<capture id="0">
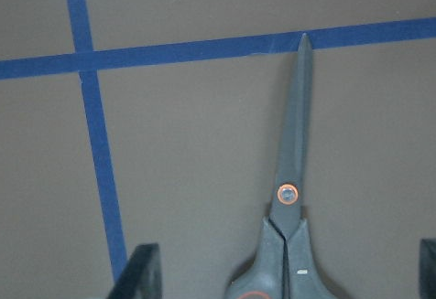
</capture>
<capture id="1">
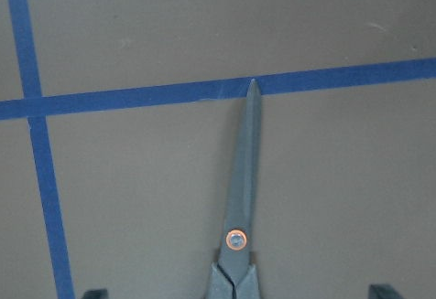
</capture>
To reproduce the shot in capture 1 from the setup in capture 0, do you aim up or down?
up

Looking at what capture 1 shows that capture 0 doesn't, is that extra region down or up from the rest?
up

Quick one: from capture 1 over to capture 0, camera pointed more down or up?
down

